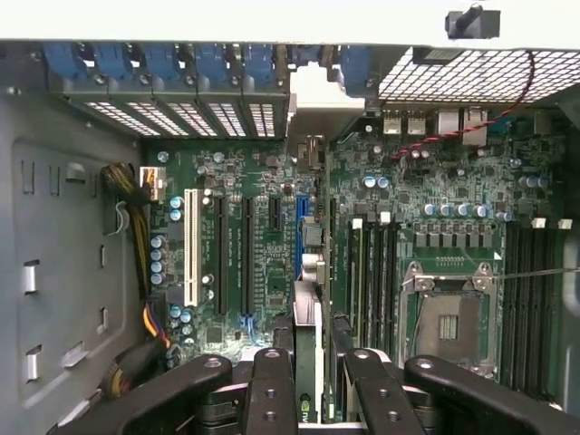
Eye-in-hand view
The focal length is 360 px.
Relative to the camera, is pixel (125, 417) farther off than the green motherboard at (253, 273)?
No.
How far does pixel (150, 221) lie from the point of view of this shot? Round it. Write numbers in words.
Twenty-seven centimetres.
How far off is pixel (541, 63) from whoever took this picture? Round it. Write numbers in words.
Sixteen centimetres.
From where this photo was taken, how far away is pixel (66, 231)? Round it. Write numbers in words.
Eighteen centimetres.
Tell me how far into the scene pixel (432, 207) sits, measured from the camera. Round it. Write numbers in words.
Twenty-seven centimetres.
What distance separates pixel (82, 226) from the camera? Round it. Write numbers in words.
Nineteen centimetres.
So how far away from us is pixel (247, 249) in this picture? Round it. Write numbers in words.
Twenty-seven centimetres.
Next, the distance between pixel (247, 249) and the green motherboard at (253, 273). Round it. Write numbers in words.
Two centimetres.
